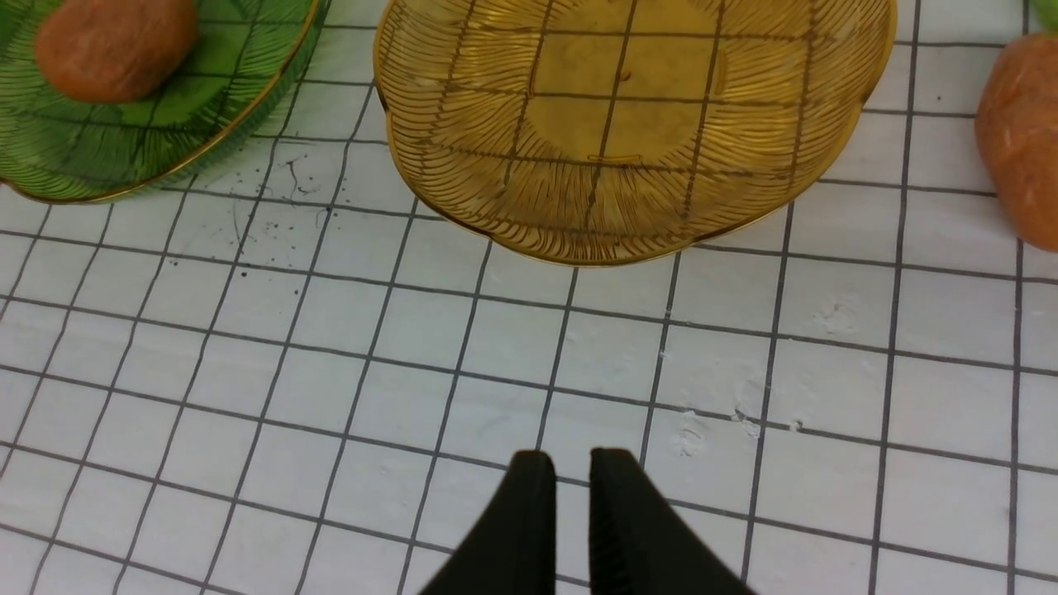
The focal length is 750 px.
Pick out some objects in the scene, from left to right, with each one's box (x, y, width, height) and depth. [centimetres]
1. green glass bowl: [0, 0, 329, 203], 47.0 cm
2. brown potato: [35, 0, 163, 104], 42.5 cm
3. yellow glass bowl: [374, 0, 523, 265], 39.7 cm
4. brown potato: [975, 34, 83, 218], 29.7 cm

